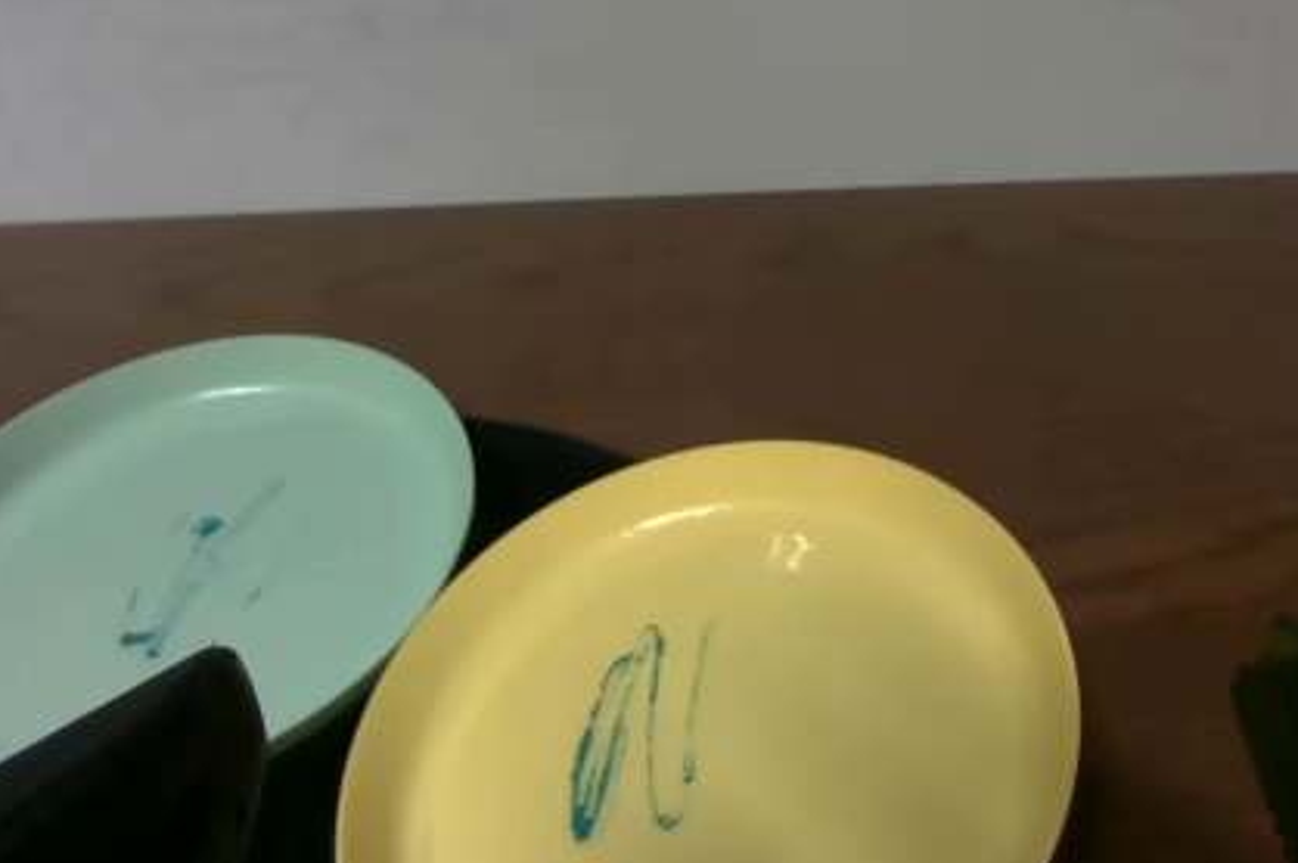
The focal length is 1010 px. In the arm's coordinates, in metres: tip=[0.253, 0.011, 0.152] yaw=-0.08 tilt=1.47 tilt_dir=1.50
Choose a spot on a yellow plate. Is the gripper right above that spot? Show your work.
Yellow plate: at (721, 706)
Going straight down, the gripper lands: below the image
Error right in the image ~ -0.008 m
Error up in the image ~ 0.115 m
Image right, in the arm's axes = (cos(yaw), sin(yaw)) = (cos(-0.08), sin(-0.08)) = (0.997, -0.080)
Image up, in the arm's axes = (-sin(yaw), cos(yaw)) = (0.080, 0.997)
Move = error right * image right + error up * image up = -0.008 * (0.997, -0.080) + 0.115 * (0.080, 0.997) = (0.001, 0.115) m
Goal = tip + move = (0.253, 0.011) + (0.001, 0.115) = (0.254, 0.126) m
Distance to move = sqrt(0.001**2 + 0.115**2) = 0.115 m
Lined up (within 0.02 m)? 0.115 >= 0.02, so no
